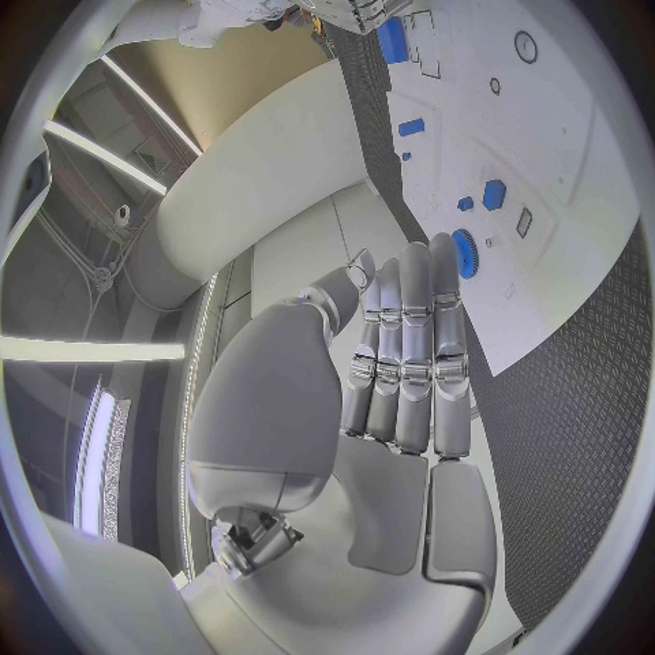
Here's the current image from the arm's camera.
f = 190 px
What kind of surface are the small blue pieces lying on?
A flat white surface

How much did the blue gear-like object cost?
The photo can't show its price.

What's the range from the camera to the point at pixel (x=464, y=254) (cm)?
20.5 centimeters.

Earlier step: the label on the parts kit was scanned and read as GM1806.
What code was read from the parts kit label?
GM1806

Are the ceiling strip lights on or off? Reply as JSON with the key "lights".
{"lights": "on"}

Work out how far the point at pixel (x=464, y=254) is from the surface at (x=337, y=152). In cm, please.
140.7 centimeters.

